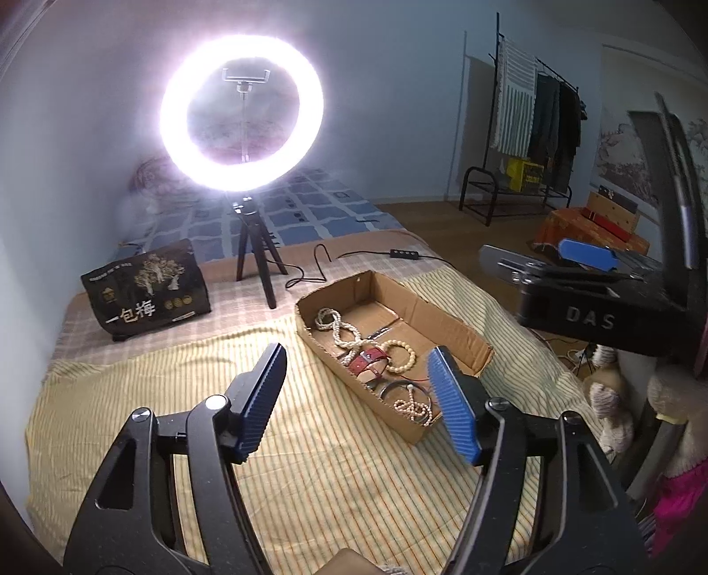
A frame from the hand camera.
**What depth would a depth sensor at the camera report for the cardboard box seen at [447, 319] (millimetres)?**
~395mm

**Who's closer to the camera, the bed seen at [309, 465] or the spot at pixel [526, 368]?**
The bed seen at [309, 465]

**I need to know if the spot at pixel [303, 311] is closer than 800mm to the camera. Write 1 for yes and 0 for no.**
1

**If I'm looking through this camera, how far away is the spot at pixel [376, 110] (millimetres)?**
~1601mm

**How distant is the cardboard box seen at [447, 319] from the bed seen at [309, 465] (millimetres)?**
~282mm

